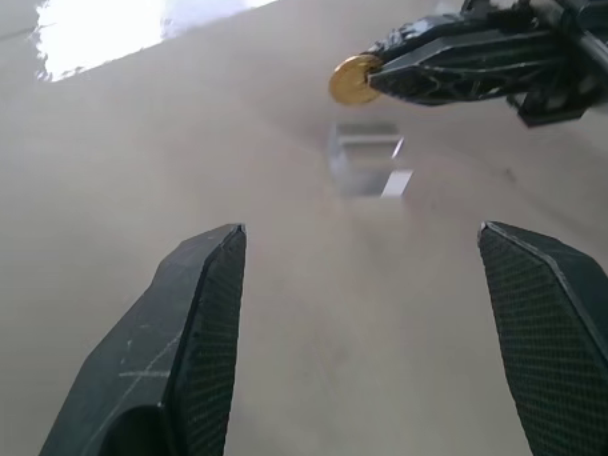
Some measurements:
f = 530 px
Q1. Let me know the depth of the spot at (500, 40). Tell me briefly.
A1. 196 mm from the camera.

Q2. I need the actual distance from the gold coin at (352, 82) to the spot at (228, 238), not the on-screen one. Tell me briefly.
A2. Close to 148 mm.

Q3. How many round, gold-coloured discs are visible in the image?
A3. There is one round, gold-coloured disc visible.

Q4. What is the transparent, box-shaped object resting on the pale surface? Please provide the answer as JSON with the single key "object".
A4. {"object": "clear open container"}

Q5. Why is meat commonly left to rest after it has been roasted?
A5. Resting roasted meat helps it retain its juices when it is carved.

Q6. camera to the gold coin at (352, 82) distance pls
Answer in a sentence.
A6. The gold coin at (352, 82) sits about 220 mm away.

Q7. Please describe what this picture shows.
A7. The picture shows a view from a gripper whose two dark jaws frame a pale surface, with another dark gripper near the top right holding a small disc close to a clear, open container.

